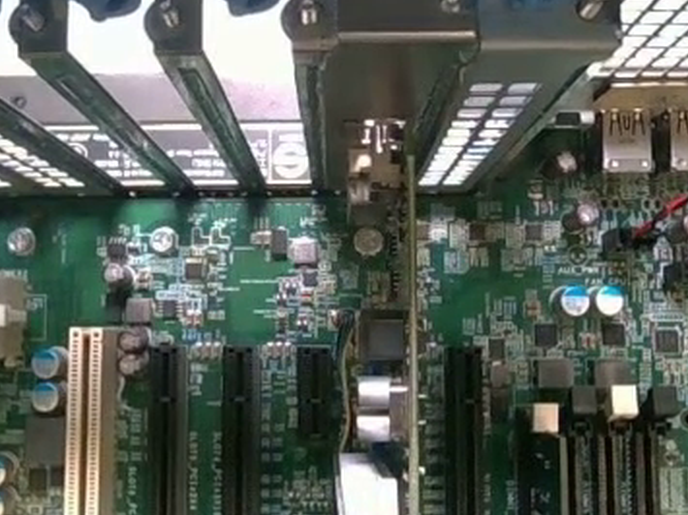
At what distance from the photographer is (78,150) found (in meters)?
0.174

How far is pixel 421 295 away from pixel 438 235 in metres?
0.018

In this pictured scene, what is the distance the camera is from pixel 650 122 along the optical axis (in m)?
0.207

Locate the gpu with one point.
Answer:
(409, 349)

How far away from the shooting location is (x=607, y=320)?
0.216m

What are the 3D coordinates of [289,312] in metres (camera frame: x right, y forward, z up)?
(-0.016, 0.216, -0.016)

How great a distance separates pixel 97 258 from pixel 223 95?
0.101 metres

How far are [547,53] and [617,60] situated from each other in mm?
71

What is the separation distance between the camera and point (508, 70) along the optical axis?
4.72 inches

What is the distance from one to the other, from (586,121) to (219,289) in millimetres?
108

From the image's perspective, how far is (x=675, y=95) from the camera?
0.641 ft

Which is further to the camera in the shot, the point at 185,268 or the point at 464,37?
the point at 185,268

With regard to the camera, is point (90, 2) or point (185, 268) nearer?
point (90, 2)

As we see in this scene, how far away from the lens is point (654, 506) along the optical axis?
0.686 ft

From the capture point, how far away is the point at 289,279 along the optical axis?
0.714 ft

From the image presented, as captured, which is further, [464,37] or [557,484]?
[557,484]

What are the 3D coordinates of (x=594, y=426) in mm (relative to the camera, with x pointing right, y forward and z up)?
(66, 204, -45)

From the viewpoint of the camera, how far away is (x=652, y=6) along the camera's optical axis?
0.146 meters
